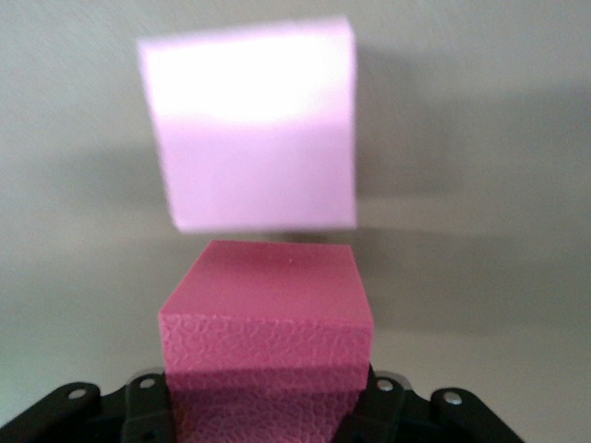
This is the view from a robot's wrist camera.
Query: Ignore everything else; how wide is the pink block at (251,105) (centimeters)? Reply in plain English.
Result: The pink block at (251,105) is roughly 5.9 cm across.
Query: For this image, determine the depth of the pink block at (251,105). [centimeters] Reply in plain English.
Result: The distance from the camera to the pink block at (251,105) is 10.3 cm.
